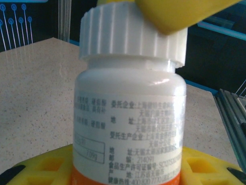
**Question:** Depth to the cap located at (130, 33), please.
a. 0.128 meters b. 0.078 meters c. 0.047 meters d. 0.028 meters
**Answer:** c

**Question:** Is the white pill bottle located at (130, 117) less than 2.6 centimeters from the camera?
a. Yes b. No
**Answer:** b

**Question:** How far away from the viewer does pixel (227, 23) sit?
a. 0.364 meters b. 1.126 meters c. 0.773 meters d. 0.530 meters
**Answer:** d

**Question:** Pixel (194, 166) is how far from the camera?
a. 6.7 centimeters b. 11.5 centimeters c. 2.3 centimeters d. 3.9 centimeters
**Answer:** a

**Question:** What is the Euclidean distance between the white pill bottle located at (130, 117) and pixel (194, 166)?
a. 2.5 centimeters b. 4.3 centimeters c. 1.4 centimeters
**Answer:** b

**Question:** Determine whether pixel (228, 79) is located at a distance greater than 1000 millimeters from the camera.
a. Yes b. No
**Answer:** b

